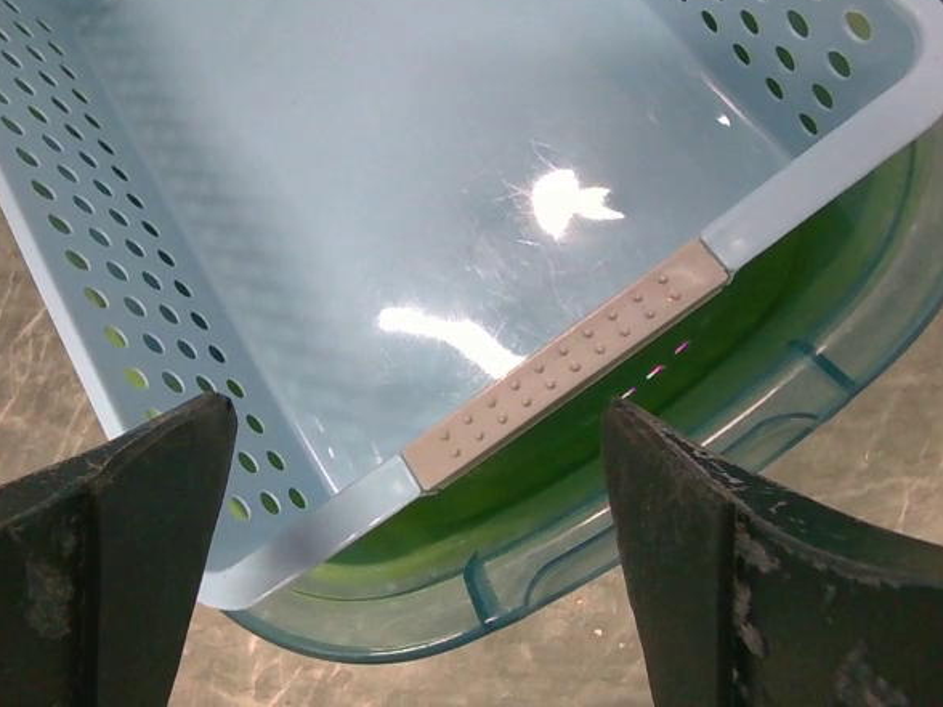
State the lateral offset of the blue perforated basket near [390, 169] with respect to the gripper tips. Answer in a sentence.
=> Relative to the jaws, the side-to-side position of the blue perforated basket near [390, 169] is 15 millimeters left.
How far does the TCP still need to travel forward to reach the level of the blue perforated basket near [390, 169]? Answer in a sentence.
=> The along-axis distance from the fingertips to the blue perforated basket near [390, 169] works out to 132 millimeters.
